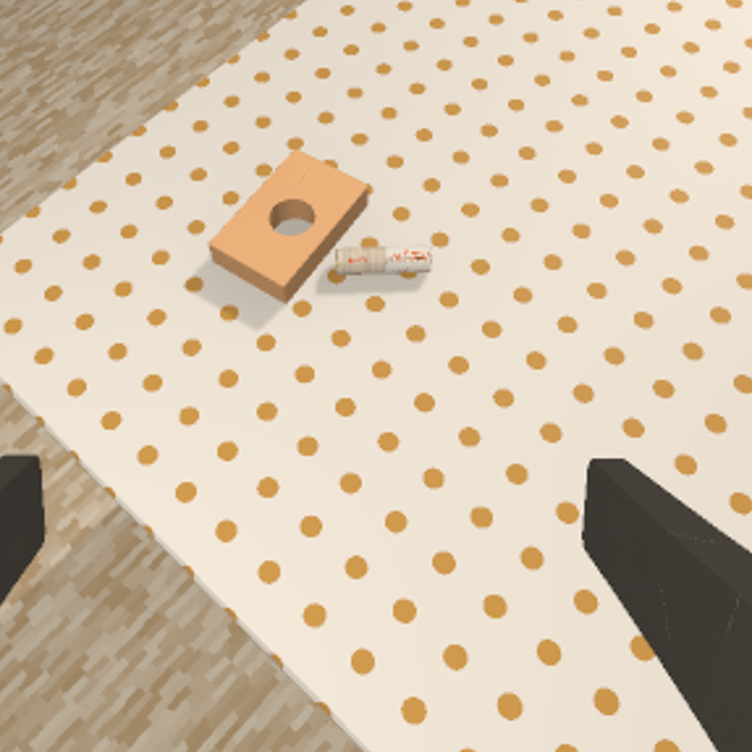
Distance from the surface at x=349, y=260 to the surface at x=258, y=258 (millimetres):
48 mm
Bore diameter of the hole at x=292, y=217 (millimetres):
25 mm
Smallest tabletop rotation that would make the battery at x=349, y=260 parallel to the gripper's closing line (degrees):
1°
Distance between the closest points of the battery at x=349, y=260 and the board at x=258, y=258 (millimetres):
6 mm
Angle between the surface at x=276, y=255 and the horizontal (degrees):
0°
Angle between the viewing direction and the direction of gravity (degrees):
26°
